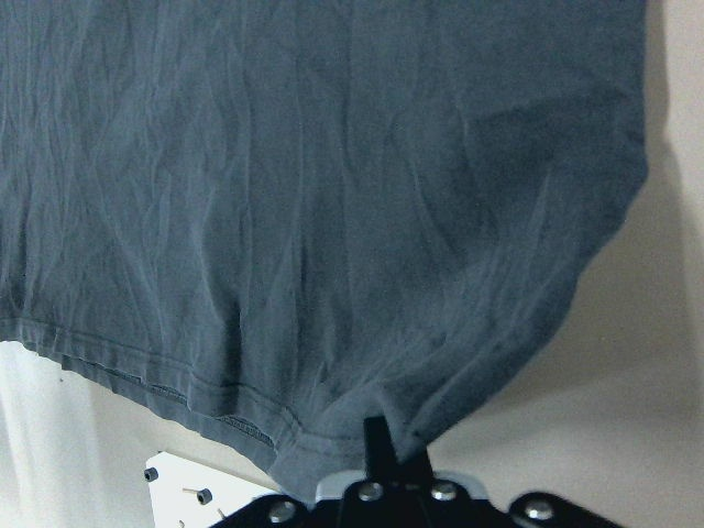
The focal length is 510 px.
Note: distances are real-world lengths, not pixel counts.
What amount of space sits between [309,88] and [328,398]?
0.152 meters

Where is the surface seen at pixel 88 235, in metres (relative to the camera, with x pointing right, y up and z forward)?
(-0.200, 0.020, 0.384)

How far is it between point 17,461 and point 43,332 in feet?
0.700

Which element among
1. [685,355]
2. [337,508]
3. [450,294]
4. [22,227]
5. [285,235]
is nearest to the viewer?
[337,508]

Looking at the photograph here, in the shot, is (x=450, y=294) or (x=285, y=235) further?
(x=285, y=235)

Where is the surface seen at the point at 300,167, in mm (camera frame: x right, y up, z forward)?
(-26, 46, 248)

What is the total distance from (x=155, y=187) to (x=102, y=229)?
0.080m

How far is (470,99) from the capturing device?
0.631 feet

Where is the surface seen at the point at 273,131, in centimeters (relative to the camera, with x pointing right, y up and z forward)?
(-4.0, 6.5, 25.4)

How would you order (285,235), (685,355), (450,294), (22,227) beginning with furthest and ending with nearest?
(22,227) → (285,235) → (450,294) → (685,355)

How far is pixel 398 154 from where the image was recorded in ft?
0.707

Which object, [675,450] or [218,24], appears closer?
[675,450]

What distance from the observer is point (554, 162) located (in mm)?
181

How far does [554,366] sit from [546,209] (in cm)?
6.2

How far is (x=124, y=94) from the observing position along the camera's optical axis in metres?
0.325

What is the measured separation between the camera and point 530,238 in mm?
186

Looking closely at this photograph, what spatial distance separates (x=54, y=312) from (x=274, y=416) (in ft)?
0.860

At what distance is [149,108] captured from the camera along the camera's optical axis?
0.308 meters

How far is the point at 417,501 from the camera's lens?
0.107 meters

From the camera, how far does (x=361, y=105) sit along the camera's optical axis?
0.223 m

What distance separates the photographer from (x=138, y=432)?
39.9 cm

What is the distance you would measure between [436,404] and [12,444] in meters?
0.590

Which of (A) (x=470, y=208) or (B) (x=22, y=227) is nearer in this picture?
(A) (x=470, y=208)
